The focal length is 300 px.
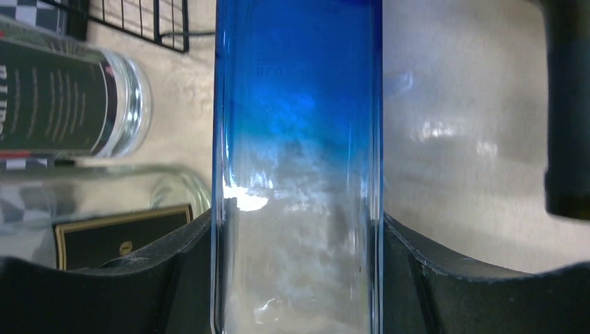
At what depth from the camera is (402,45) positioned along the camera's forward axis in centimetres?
17.0

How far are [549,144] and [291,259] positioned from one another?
97 millimetres

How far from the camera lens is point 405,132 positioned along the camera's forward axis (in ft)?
0.562

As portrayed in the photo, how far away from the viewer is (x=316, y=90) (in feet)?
0.349

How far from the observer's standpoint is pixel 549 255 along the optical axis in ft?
0.479

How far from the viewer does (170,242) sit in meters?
0.091

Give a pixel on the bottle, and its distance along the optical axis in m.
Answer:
[299, 139], 0.107 m

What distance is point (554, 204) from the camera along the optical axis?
101 millimetres

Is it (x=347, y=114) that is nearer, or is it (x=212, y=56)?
(x=347, y=114)

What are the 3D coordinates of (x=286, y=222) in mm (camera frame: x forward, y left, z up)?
(107, 5, -18)

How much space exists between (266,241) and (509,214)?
127mm

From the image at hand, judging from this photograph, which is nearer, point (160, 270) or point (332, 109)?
point (160, 270)

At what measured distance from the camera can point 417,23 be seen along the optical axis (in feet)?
0.545

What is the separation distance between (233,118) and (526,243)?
6.05 inches

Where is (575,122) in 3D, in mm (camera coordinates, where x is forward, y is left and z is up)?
(96, -88, 16)

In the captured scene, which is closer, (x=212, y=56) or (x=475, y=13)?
(x=475, y=13)

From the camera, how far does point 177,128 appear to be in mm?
243
